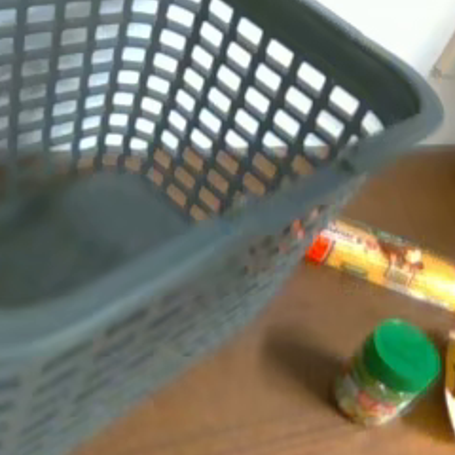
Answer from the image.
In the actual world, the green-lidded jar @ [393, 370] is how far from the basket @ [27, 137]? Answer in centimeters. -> approx. 38.4 centimeters
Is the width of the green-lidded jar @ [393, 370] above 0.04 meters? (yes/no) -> yes
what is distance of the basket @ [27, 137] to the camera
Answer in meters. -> approx. 0.558 meters
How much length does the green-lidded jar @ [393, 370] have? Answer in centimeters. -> approx. 10.1 centimeters
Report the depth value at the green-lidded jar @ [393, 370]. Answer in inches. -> approx. 20.7 inches
